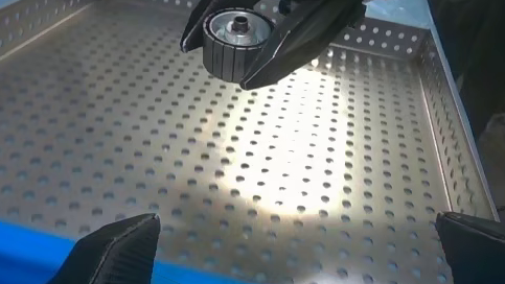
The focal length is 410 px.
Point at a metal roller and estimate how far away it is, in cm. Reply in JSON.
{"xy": [237, 32], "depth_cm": 19.6}
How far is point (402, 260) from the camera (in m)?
0.252
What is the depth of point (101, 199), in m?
0.265
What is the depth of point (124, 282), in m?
0.081
